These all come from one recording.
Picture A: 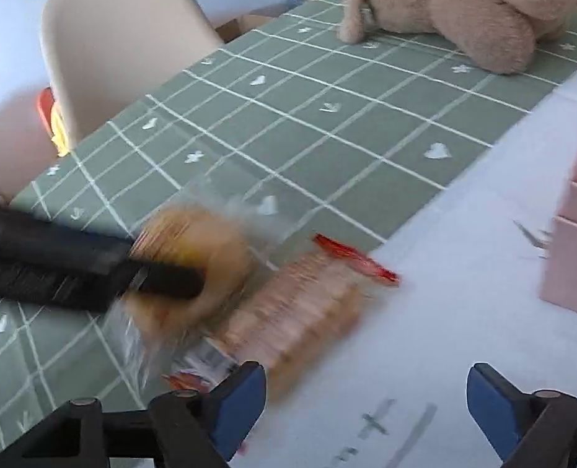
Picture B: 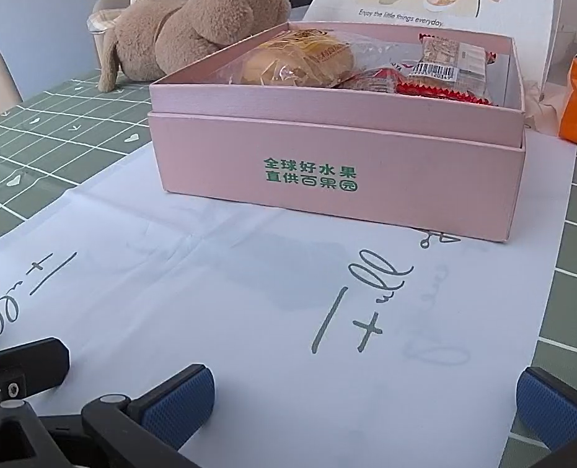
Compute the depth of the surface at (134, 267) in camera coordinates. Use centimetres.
22 cm.
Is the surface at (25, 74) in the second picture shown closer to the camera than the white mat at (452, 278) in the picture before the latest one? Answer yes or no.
No.
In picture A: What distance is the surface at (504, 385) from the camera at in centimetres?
10 cm.
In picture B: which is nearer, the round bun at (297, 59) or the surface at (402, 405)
The surface at (402, 405).
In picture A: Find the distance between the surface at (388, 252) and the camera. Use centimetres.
22 cm.
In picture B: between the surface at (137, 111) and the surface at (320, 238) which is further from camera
The surface at (137, 111).
